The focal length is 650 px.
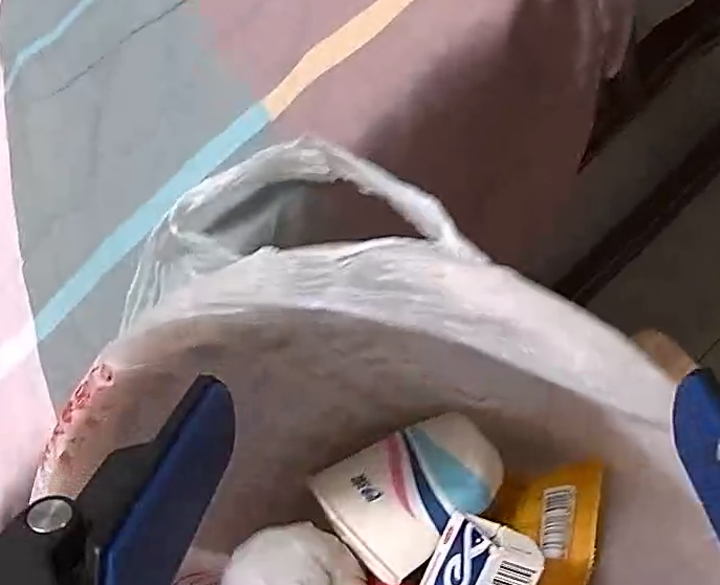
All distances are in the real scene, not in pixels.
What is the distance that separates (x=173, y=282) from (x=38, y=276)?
0.11m

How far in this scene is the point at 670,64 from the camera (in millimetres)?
339

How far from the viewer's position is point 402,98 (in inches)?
8.88

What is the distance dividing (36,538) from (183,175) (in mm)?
209

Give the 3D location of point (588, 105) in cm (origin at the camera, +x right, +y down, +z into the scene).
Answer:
(9.6, -7.9, 25.3)

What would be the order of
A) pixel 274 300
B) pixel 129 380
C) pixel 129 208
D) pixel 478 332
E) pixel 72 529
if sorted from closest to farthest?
pixel 72 529, pixel 478 332, pixel 274 300, pixel 129 380, pixel 129 208

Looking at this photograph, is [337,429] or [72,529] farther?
[337,429]

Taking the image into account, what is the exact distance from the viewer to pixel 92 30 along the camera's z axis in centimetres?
34.8

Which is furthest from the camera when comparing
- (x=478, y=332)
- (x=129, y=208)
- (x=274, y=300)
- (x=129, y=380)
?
(x=129, y=208)

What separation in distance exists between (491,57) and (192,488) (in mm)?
185

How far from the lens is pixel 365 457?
301 mm

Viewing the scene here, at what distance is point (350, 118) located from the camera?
23.0 cm

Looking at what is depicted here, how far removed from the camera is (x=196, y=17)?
29.8 cm

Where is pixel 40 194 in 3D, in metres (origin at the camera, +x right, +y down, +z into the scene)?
(-0.175, -0.047, 0.317)

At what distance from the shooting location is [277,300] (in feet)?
0.68

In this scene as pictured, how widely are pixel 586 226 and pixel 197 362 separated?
1.632 ft

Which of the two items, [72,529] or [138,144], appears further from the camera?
[138,144]

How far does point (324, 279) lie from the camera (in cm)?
19.8

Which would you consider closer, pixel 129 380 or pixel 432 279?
pixel 432 279

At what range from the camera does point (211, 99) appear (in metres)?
0.27

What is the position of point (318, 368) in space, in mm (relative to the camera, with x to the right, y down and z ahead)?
(-17, 31, 260)

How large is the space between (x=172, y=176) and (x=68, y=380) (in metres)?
0.10
